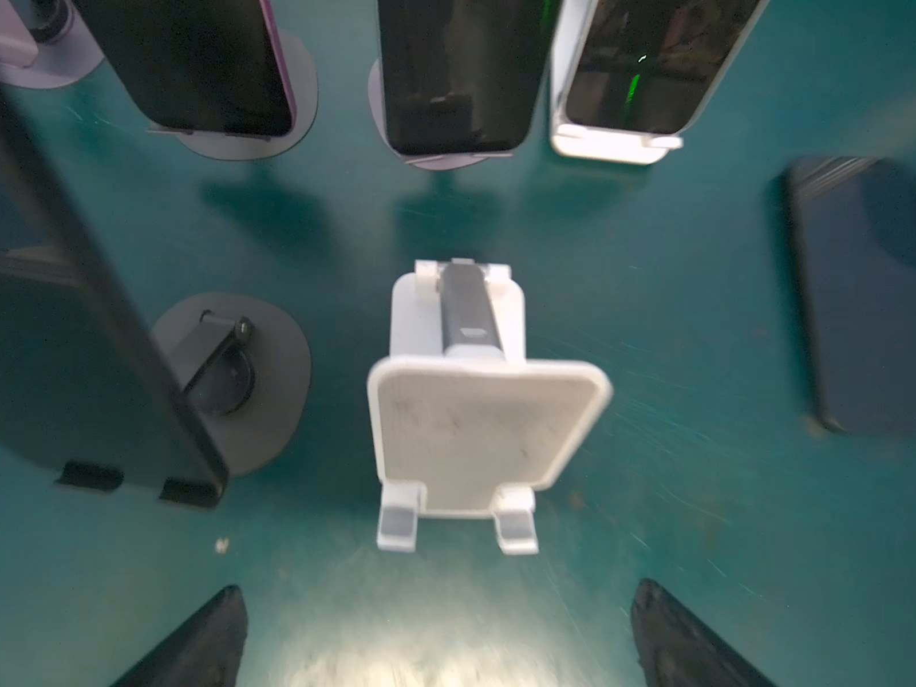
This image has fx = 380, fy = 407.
- What is the projected distance from the fingertips to the white stand @ [222, 146] along the approach direction? [centimeters] A rough figure will do.
= 18
- What is the projected distance from the fingertips to the phone @ [859, 220] along the approach direction? [centimeters] A rough figure will do.
= 16
- How far to the left or right of where the gripper is pointing is the white stand @ [222, 146]? [centimeters] A rough figure will do. Use signs: + is left.
= +11
